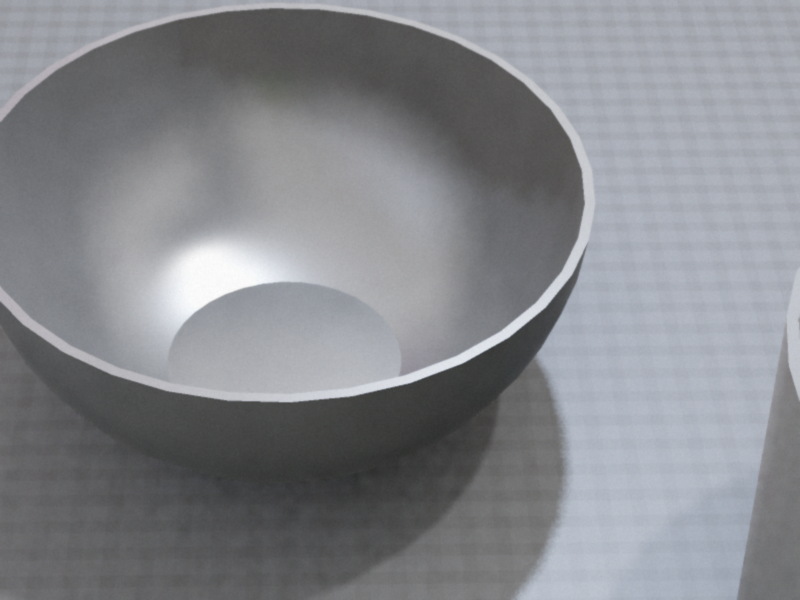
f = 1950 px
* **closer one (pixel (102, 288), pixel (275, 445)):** Pixel (275, 445)
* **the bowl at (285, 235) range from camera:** 665 millimetres
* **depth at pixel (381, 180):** 662 millimetres
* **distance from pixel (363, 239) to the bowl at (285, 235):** 27 millimetres
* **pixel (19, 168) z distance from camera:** 611 millimetres
